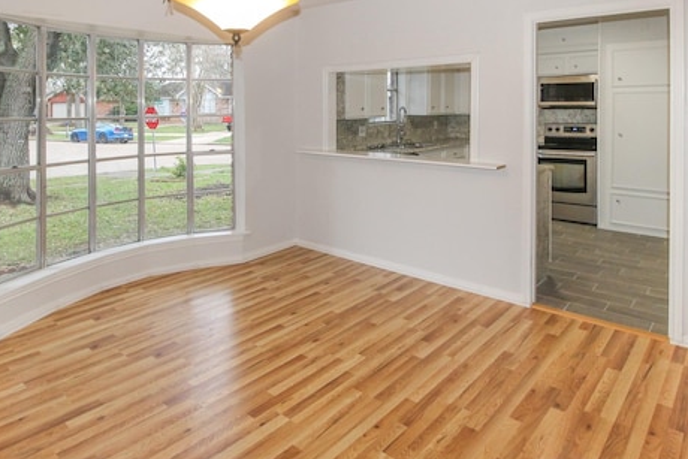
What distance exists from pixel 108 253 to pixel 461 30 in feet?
11.6

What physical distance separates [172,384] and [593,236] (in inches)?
212

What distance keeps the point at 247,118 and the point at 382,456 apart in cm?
376

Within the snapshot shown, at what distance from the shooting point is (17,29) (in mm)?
3767

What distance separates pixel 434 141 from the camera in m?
7.93

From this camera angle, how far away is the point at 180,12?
458 centimetres

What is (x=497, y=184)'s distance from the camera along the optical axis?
4.49 meters

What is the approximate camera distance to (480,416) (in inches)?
111

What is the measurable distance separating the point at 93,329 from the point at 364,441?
2244 millimetres

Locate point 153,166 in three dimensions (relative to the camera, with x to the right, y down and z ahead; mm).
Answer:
(-1786, -588, 4948)

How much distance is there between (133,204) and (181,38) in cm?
158

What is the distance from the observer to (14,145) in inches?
151

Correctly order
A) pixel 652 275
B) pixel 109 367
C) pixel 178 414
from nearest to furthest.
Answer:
1. pixel 178 414
2. pixel 109 367
3. pixel 652 275

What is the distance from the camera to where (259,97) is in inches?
214

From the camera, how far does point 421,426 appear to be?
2707 mm

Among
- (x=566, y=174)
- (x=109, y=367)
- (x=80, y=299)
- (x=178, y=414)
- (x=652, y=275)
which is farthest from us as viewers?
(x=566, y=174)

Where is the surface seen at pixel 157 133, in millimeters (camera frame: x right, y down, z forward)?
(-1738, -893, 4930)

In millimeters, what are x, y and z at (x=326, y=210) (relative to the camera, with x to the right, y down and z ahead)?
(-193, -210, 5807)

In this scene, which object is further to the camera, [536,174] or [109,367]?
[536,174]

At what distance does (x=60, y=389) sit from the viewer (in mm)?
2956

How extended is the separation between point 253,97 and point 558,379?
373 centimetres

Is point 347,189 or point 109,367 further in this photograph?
point 347,189

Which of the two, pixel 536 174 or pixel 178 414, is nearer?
pixel 178 414
